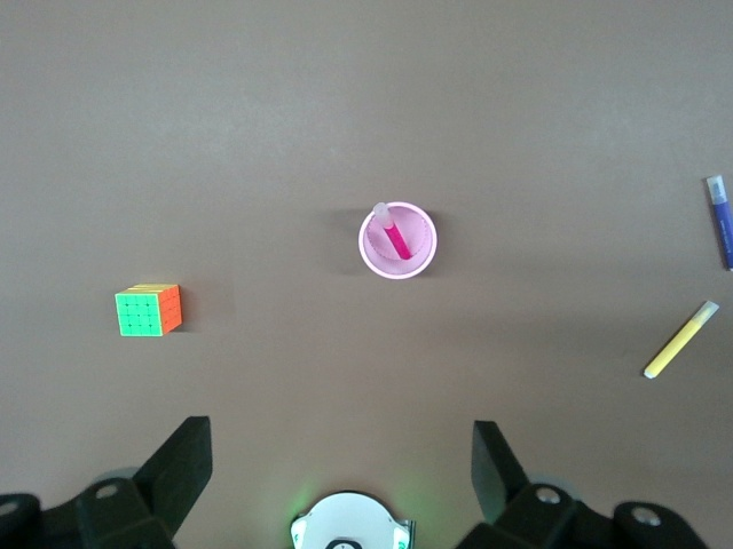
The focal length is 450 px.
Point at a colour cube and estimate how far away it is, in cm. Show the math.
Pixel: (149, 308)
Edge pixels: (148, 284), (148, 335)
Span in the image = 335 - 284 = 51 px
True span ≈ 7.2 cm
Depth = focal length * true span / span in the image = 450 * 7.2 / 51 = 63.5 cm
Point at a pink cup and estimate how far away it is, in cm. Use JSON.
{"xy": [406, 268], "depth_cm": 55.0}
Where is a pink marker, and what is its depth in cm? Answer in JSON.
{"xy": [383, 214], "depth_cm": 49.7}
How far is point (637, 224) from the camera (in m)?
0.588
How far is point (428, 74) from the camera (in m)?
0.562
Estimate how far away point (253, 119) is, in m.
0.586
